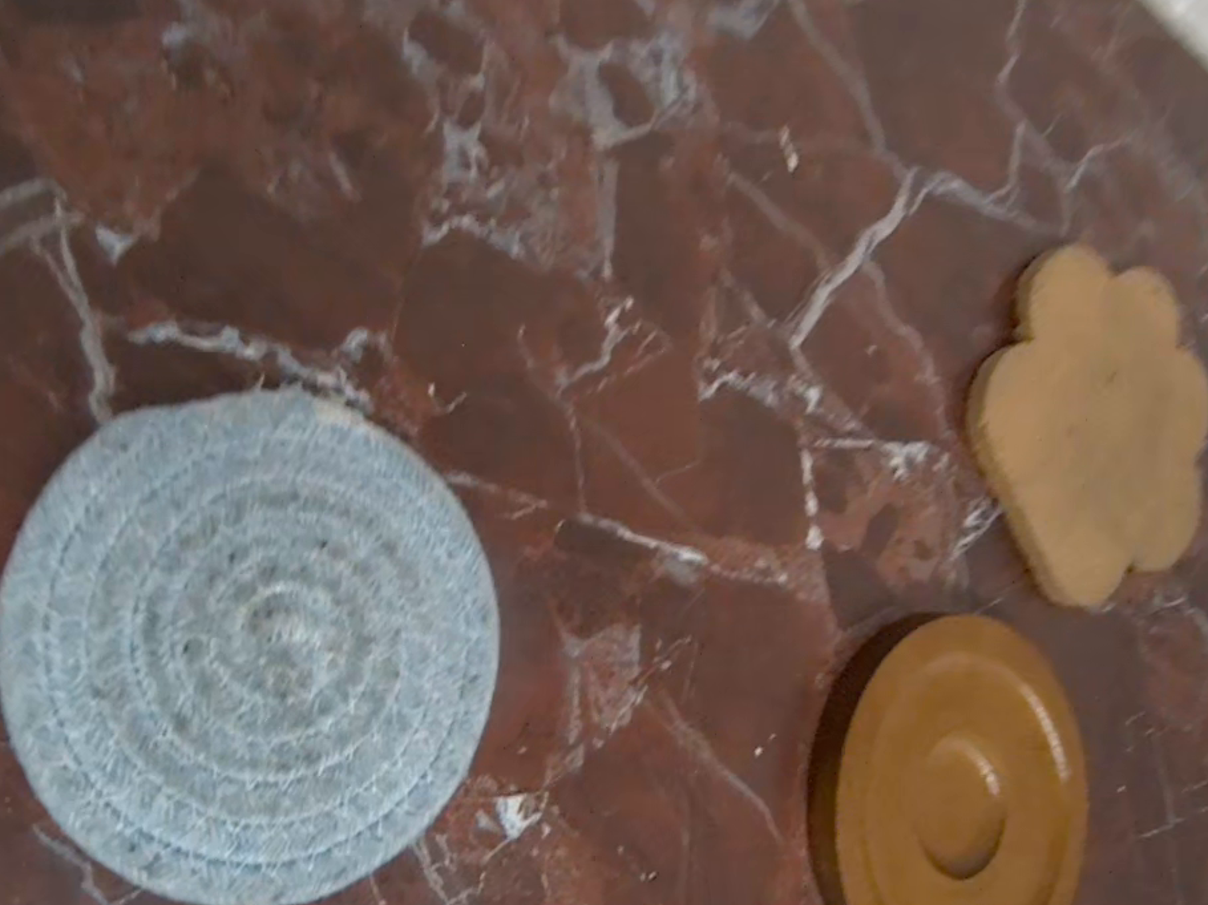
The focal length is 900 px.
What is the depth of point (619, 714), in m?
0.238
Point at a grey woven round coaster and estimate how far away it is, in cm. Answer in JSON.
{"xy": [250, 585], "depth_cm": 19.7}
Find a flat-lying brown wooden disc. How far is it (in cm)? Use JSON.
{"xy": [950, 784], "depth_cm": 27.9}
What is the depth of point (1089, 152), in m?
0.342
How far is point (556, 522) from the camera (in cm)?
23.4
